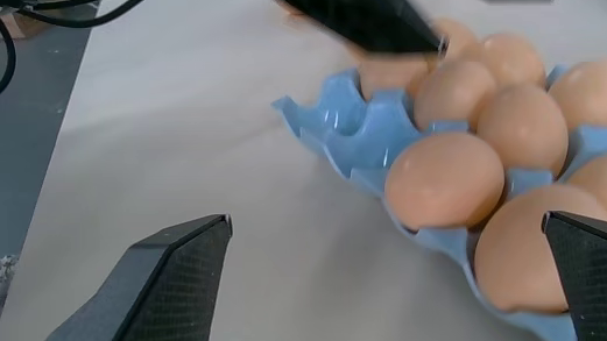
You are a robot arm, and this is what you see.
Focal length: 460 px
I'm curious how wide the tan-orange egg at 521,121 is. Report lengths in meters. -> Approximately 0.039 m.
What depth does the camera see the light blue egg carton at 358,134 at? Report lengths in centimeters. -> Depth: 21.5 cm.
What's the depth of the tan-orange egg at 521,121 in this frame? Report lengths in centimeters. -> The camera is 20.2 cm from the tan-orange egg at 521,121.
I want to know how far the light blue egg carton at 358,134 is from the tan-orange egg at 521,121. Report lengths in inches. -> It's about 2.9 in.
